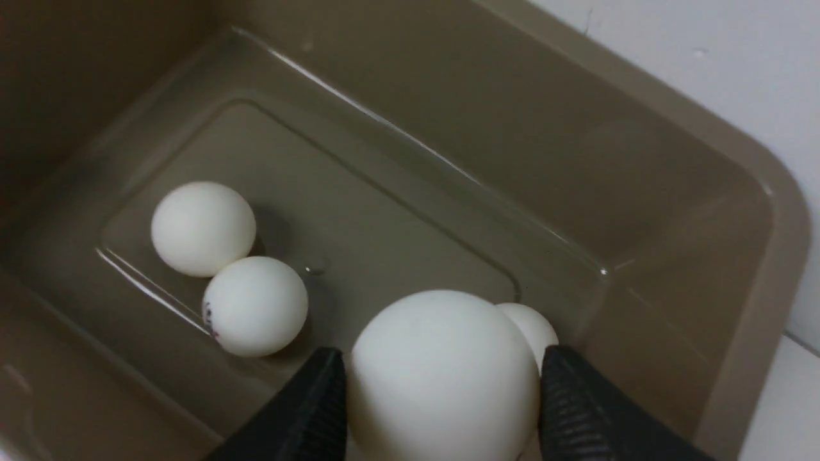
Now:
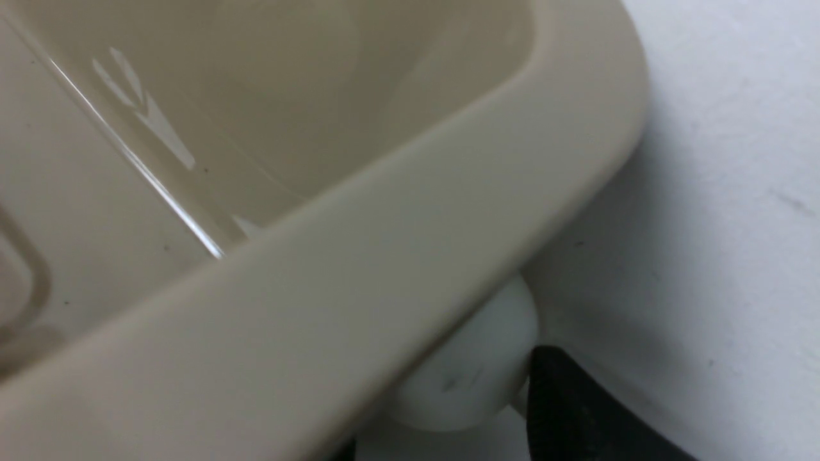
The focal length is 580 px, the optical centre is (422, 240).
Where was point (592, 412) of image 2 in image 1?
on the gripper
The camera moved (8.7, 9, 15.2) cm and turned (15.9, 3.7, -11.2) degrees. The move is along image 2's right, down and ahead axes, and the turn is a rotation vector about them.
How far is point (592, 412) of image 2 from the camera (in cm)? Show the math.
In image 1: it moves with the camera, so can't triangulate
Estimated depth ~ 8.8 cm
